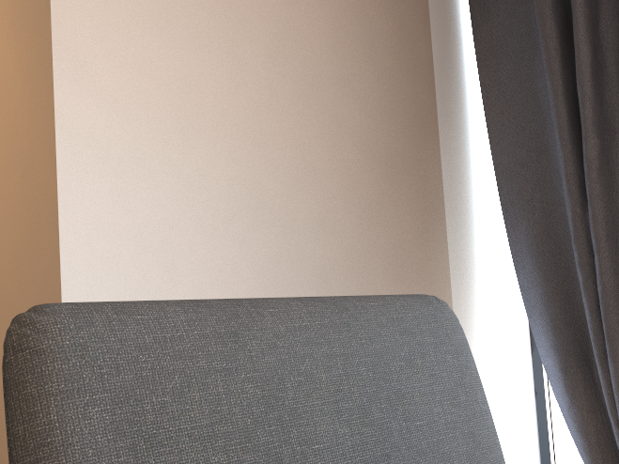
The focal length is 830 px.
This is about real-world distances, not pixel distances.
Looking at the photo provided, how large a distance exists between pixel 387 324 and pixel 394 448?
0.10 metres

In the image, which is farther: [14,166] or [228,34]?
[228,34]

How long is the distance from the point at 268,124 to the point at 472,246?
95 centimetres

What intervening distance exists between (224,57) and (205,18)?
0.10m

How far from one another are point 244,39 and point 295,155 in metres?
0.32

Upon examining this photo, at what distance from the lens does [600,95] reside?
2578 millimetres

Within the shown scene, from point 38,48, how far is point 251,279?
2.28 ft

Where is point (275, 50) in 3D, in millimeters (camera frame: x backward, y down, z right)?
(-2242, -482, -85)

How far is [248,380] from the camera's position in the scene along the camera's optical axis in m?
0.52

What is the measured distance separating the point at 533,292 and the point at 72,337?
2.50 meters

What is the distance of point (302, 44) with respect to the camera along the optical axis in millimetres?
2320

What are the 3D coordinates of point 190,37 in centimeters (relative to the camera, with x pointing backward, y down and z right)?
(-204, -46, -28)

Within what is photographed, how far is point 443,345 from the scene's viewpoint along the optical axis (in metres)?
0.65

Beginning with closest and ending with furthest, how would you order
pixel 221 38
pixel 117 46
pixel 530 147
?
pixel 117 46 → pixel 221 38 → pixel 530 147

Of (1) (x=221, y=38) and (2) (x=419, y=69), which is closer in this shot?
(1) (x=221, y=38)

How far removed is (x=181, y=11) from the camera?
6.69 ft

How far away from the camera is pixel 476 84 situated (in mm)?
2941

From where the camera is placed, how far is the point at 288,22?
229 cm

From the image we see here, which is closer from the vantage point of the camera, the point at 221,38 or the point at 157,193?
the point at 157,193

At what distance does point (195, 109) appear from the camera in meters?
2.03

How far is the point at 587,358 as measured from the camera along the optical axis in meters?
2.68

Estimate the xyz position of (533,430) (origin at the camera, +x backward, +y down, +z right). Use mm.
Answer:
(-2910, 723, 813)

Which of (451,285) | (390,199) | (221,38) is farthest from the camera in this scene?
(451,285)
